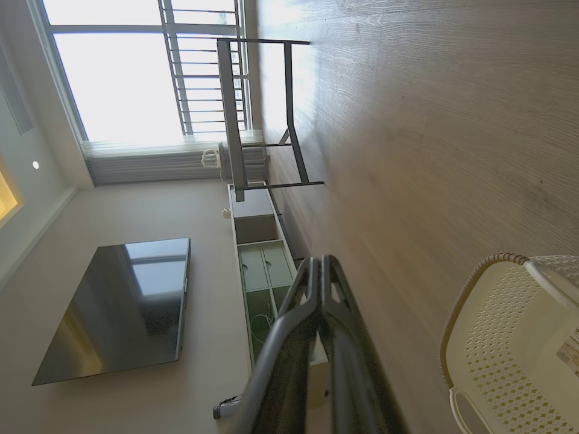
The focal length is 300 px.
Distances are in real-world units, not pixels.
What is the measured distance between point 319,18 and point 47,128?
10.501ft

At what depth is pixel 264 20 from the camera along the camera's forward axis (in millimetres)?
2754

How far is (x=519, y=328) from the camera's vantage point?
1.403 ft

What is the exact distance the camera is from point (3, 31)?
8.914 feet

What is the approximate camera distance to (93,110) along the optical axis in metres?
3.421

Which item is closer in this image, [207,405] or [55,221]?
[207,405]

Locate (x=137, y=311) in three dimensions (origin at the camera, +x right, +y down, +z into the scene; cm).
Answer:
(-93.5, 58.8, 194.3)

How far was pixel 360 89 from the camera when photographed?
1017 millimetres

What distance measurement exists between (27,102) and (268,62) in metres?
2.425

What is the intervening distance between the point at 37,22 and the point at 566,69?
395.3cm

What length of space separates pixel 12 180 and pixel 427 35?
337.2 centimetres

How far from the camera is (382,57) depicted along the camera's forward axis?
0.854 metres

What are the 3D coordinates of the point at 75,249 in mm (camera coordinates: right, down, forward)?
(-1780, 271, 2647)

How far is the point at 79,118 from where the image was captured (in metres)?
3.438

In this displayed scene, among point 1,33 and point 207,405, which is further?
point 1,33

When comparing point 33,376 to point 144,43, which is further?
point 144,43

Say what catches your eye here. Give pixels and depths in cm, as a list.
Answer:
- TV (119, 307): 197.3 cm
- low cabinet (260, 270): 190.9 cm

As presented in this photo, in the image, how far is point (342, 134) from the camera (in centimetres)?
123.6
